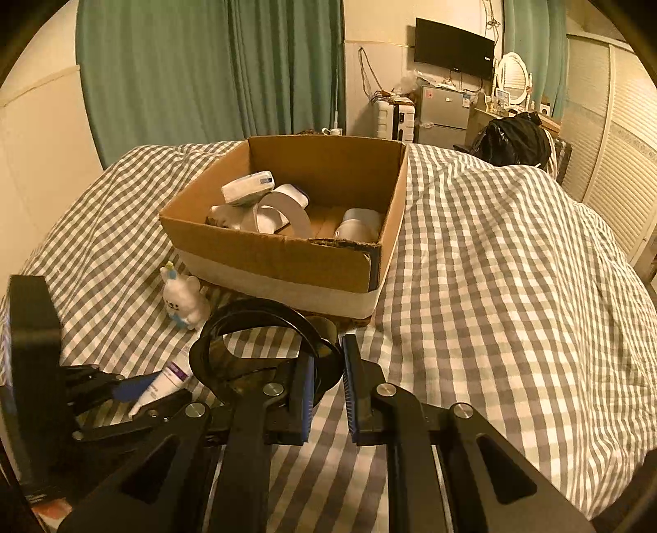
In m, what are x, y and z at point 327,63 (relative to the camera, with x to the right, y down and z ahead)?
(-0.002, -1.740, 1.546)

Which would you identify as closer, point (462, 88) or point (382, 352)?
point (382, 352)

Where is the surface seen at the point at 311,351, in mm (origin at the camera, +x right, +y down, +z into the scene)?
(-7, 33, 106)

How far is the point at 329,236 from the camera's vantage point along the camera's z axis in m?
0.31

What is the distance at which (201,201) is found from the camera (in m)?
0.25

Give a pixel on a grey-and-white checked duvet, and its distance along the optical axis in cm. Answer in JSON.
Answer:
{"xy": [513, 267], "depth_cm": 20.4}

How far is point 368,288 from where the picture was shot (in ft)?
0.60

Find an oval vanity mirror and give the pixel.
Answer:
(513,76)

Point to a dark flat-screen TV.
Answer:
(454, 48)

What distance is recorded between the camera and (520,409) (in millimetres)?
100

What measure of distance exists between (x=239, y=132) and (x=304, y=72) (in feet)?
2.54

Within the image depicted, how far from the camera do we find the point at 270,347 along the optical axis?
0.22m

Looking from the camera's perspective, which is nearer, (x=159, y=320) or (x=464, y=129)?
(x=159, y=320)

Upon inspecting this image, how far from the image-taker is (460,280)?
0.22m

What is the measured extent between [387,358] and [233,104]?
7.358ft

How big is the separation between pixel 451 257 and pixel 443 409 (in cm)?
21.5

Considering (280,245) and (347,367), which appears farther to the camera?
(280,245)

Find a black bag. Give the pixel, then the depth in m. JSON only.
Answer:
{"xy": [516, 139], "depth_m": 0.837}

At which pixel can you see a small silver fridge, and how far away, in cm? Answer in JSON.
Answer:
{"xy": [441, 108], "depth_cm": 137.5}

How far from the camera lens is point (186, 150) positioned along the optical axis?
0.41 meters

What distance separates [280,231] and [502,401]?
0.966 ft

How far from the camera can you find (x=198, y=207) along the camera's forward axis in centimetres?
25.2
